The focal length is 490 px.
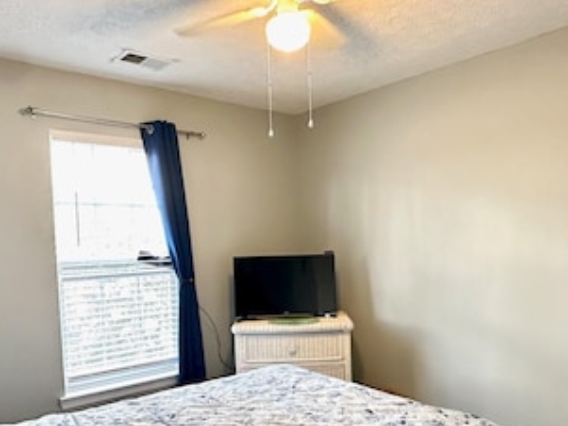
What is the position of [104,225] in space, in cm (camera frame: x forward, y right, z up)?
(318, -116, -10)

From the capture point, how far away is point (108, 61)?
9.60ft

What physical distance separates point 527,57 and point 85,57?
2437mm

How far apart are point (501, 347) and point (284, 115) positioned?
247 cm

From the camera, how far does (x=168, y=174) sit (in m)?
3.29

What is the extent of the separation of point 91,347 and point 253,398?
4.89ft

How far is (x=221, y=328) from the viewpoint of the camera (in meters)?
3.58

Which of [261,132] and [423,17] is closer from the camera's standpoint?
[423,17]

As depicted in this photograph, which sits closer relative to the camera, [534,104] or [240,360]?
[534,104]

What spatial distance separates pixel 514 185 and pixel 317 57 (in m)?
1.35

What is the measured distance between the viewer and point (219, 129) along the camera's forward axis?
146 inches

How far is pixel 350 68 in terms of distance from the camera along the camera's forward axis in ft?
10.4

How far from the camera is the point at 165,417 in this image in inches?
72.5

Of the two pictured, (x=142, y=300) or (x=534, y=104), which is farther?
(x=142, y=300)

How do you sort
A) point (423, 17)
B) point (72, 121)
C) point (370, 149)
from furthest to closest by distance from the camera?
point (370, 149) → point (72, 121) → point (423, 17)

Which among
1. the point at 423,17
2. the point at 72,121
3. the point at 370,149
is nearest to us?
the point at 423,17

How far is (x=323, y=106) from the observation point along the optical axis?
398 centimetres

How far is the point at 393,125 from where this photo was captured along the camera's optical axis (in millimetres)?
3445

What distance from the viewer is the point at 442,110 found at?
10.4 ft

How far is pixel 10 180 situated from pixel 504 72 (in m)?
2.84

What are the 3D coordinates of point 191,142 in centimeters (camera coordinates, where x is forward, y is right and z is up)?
(354, -65, 47)

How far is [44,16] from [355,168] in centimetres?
218

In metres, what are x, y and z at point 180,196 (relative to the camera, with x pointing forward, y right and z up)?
(3.32, -0.70, 0.08)
